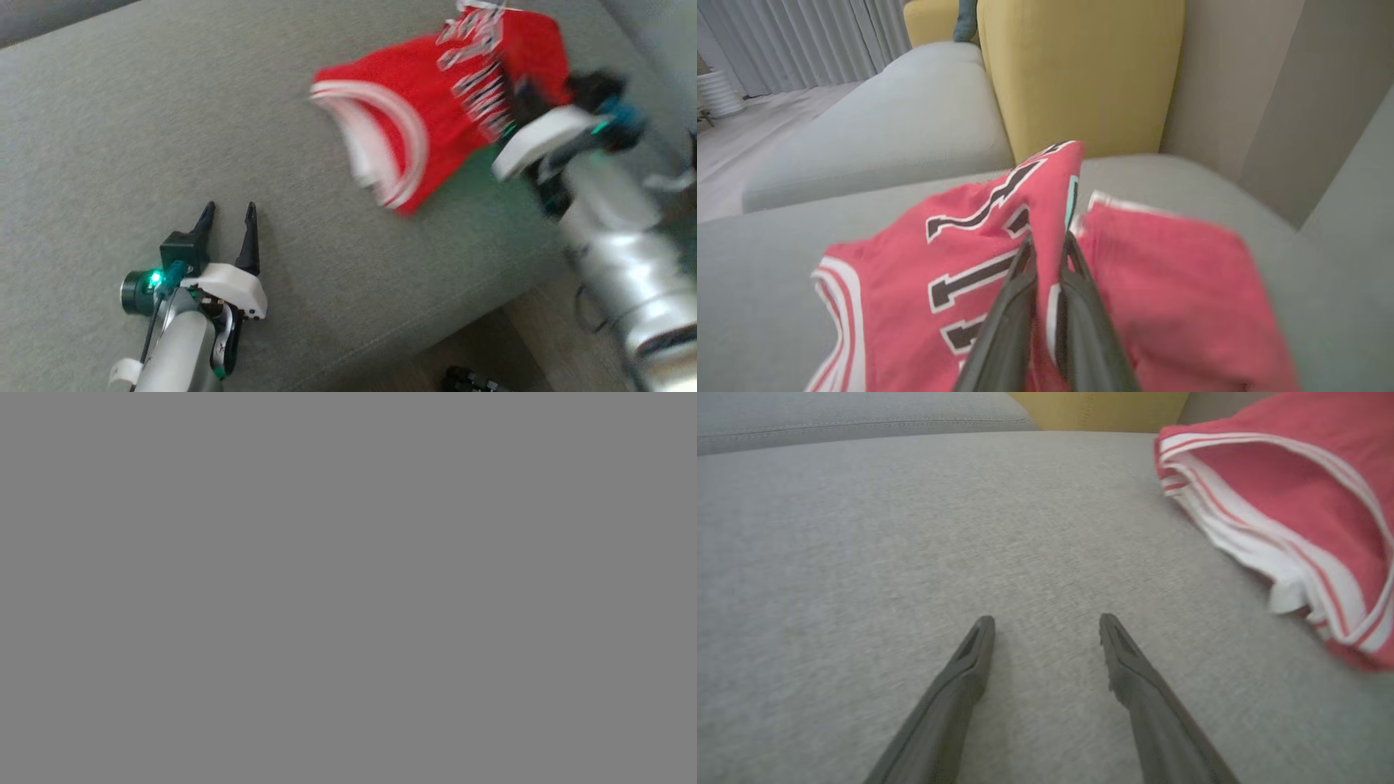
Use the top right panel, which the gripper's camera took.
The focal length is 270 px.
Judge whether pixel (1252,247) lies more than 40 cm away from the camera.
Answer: No.
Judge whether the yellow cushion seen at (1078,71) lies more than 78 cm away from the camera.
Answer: No.
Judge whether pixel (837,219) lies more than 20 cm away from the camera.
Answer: Yes.
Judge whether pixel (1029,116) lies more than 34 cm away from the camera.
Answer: Yes.
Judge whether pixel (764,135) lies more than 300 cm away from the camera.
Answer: No.
